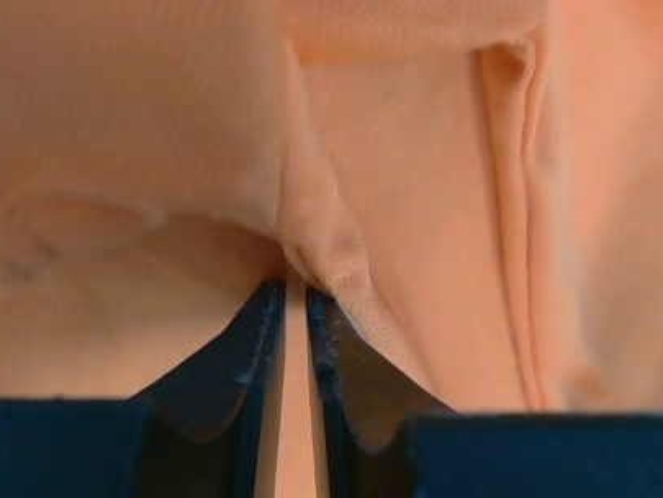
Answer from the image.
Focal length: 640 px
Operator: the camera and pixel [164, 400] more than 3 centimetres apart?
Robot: Yes.
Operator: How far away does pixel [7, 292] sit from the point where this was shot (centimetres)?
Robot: 11.4
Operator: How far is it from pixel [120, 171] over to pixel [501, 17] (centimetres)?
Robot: 7.8
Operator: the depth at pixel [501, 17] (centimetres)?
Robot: 12.3
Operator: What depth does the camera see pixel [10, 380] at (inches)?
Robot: 5.0
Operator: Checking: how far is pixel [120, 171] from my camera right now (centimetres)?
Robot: 11.0
